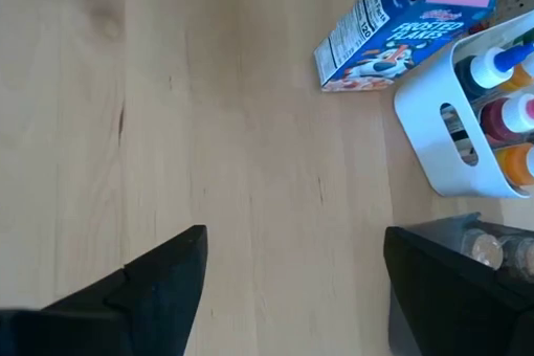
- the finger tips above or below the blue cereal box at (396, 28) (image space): below
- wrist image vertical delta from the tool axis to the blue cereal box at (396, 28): 0.073 meters up
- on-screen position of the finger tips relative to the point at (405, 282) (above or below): above
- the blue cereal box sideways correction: 0.076 meters to the right
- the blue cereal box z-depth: 0.228 meters
